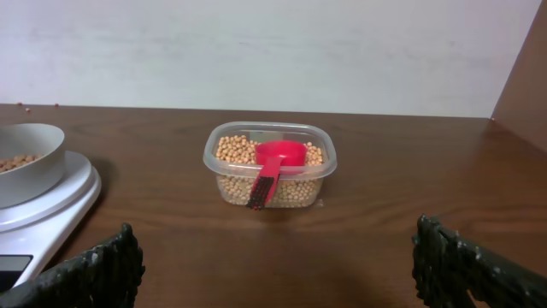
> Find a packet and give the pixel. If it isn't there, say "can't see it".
can't see it
> I need to know: is point (144, 97) nearer the camera than the red scoop is? (Y/N)
If it isn't there, say "can't see it".
N.
> In three-dimensional space, how far apart are point (302, 156) and point (403, 234)?
About 14.7 centimetres.
> How much is the distance from point (15, 58) to point (159, 211)?
About 49.0 centimetres.
